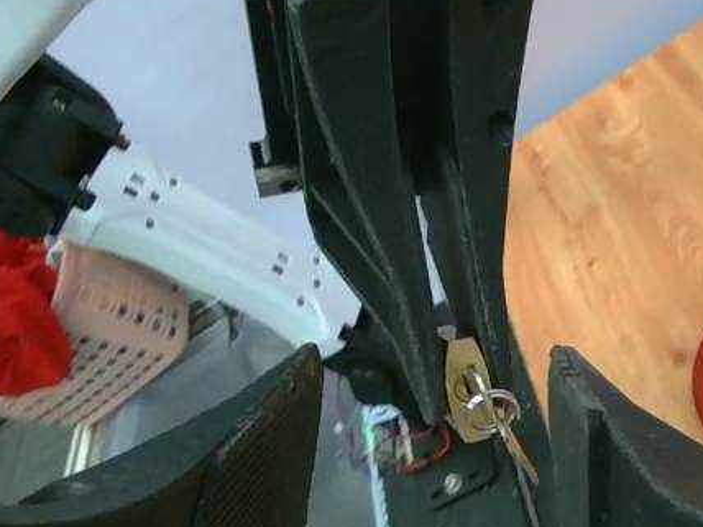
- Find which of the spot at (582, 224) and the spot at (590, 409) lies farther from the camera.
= spot at (582, 224)
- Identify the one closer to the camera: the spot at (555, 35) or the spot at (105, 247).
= spot at (105, 247)
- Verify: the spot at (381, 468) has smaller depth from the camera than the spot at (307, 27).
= No.
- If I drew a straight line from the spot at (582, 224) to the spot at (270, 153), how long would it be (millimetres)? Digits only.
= 474
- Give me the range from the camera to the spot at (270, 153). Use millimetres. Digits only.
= 227
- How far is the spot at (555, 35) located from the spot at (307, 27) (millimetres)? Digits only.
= 641
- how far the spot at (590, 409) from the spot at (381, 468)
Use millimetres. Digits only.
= 539
